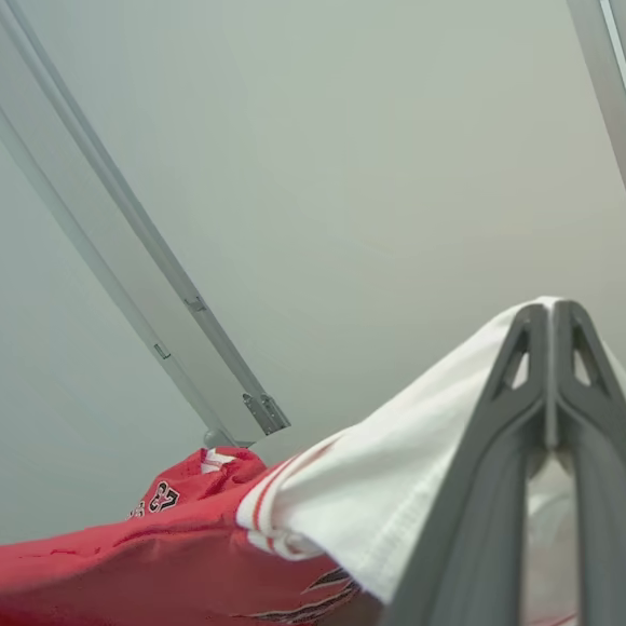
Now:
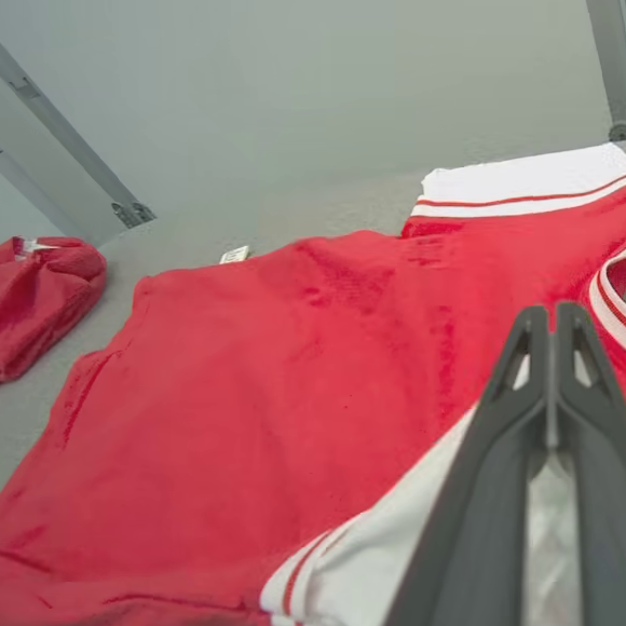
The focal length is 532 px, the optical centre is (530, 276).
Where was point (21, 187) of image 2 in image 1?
[178, 384]
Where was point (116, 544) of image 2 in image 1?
out of view
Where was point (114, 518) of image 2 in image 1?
out of view
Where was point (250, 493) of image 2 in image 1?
out of view
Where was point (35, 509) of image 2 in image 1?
out of view
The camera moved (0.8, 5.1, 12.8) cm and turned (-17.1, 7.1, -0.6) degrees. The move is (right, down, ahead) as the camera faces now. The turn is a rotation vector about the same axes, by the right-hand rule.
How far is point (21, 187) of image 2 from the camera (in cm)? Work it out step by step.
In image 1: (178, 384)
Lens distortion: too large to triangulate
Depth ≈ 84.3 cm
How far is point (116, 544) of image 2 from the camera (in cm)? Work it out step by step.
In image 1: out of view, so can't triangulate
Depth ≈ 22.3 cm
